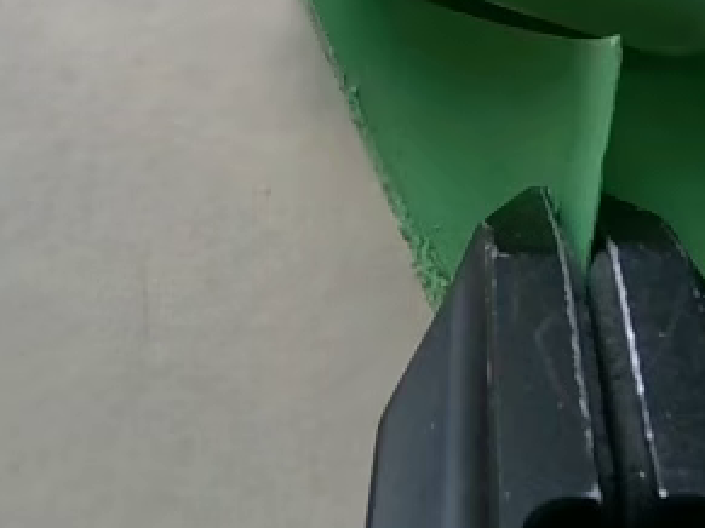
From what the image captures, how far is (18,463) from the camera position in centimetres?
9.1

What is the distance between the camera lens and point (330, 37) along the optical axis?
0.109m

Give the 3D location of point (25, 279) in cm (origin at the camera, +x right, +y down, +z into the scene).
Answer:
(-3.1, 0.1, 9.8)

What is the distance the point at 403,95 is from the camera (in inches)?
4.12

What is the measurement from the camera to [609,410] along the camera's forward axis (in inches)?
2.58

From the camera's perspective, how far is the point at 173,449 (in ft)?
0.304

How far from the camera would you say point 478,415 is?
0.067 m

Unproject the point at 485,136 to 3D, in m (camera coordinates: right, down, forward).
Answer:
(0.015, -0.014, 0.103)

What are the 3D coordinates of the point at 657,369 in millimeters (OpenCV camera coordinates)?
(22, 7, 66)

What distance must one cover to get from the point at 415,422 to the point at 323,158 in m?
0.042

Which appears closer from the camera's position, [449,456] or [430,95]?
[449,456]

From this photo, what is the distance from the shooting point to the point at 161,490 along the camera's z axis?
91 millimetres

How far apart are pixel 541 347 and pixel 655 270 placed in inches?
0.57

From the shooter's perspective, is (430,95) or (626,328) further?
(430,95)

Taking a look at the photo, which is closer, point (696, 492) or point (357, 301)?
point (696, 492)

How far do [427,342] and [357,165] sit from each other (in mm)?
31

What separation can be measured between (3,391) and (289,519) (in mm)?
29

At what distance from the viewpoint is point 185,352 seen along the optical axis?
96 mm

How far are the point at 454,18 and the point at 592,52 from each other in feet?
0.054

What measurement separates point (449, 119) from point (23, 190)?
0.145 ft

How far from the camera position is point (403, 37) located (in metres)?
0.107
